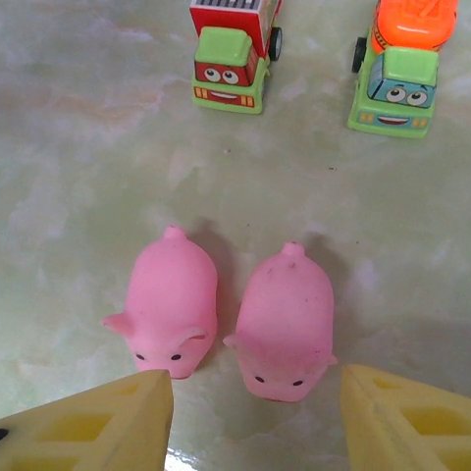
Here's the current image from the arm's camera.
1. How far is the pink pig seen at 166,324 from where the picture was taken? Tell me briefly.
11.7 centimeters or so.
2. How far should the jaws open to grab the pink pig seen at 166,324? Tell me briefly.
Close to 3.3 centimeters.
